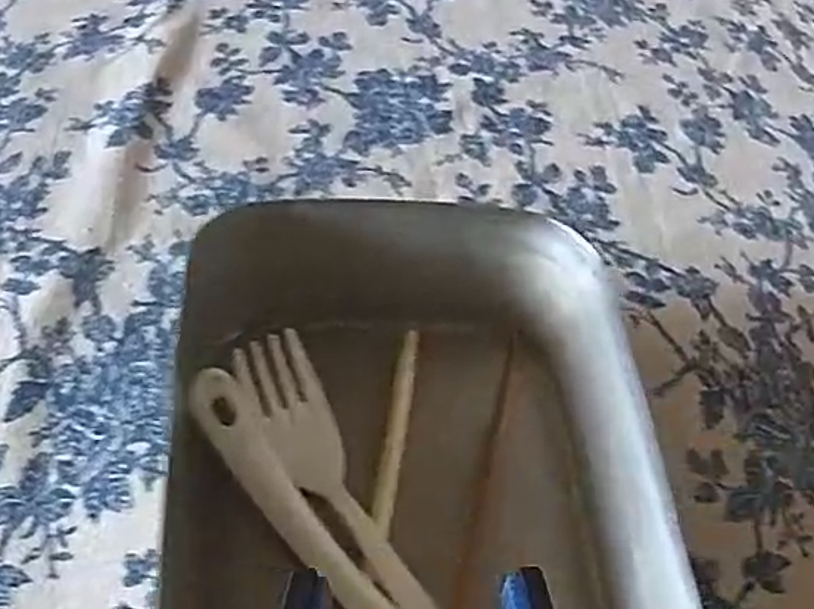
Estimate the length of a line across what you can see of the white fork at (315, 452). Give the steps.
Real span ≈ 8.6 cm
Edges: (258, 340), (393, 603)
Apparent span = √((393 − 258)² + (603 − 340)²) = 296 px
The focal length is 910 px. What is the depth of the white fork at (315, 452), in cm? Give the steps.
Depth = focal length × real span / apparent span = 910 × 8.6 / 296 = 26.4 cm
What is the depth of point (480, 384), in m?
0.29
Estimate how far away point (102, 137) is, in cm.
35.7
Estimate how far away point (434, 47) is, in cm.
43.7
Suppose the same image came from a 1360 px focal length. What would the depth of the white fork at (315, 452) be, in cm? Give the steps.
Depth = focal length × real span / apparent span = 1360 × 8.6 / 296 = 39.5 cm
